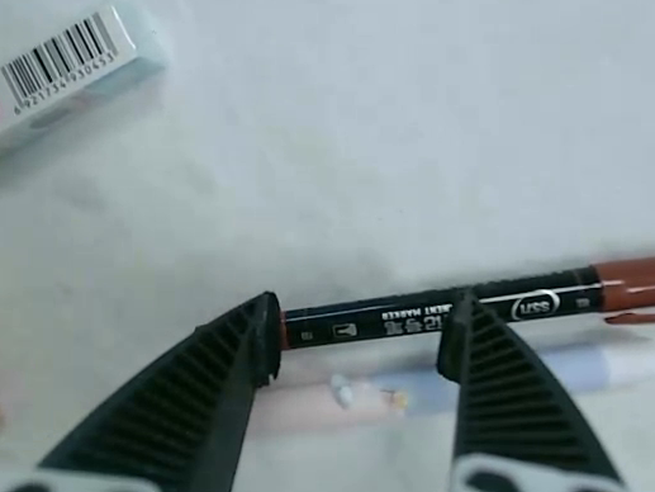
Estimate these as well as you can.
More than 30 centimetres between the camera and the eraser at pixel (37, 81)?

No.

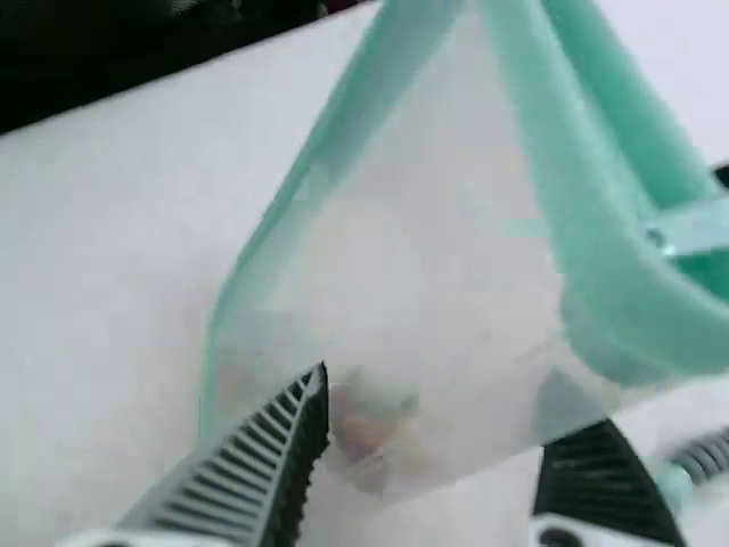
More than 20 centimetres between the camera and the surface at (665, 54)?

Yes.

